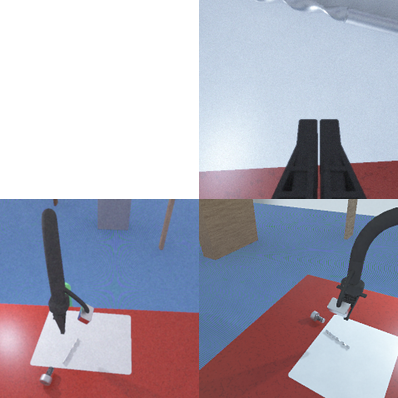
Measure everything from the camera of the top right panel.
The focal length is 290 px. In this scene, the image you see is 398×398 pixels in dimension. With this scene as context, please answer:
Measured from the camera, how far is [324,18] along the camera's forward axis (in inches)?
7.24

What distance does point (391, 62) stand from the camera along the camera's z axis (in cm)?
19.9

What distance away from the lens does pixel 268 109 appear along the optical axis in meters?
0.224

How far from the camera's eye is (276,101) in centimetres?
22.0

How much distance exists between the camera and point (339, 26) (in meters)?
0.186

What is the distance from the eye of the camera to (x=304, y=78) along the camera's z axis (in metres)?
0.208
